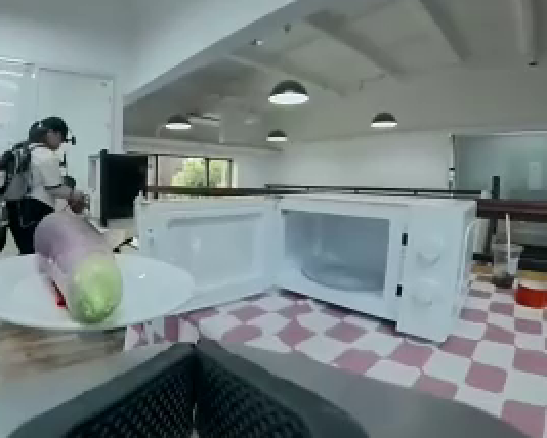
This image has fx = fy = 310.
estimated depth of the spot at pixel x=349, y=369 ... 0.5 m
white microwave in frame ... Y
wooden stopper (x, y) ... wooden stopper not visible
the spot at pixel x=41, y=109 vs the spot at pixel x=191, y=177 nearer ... the spot at pixel x=41, y=109
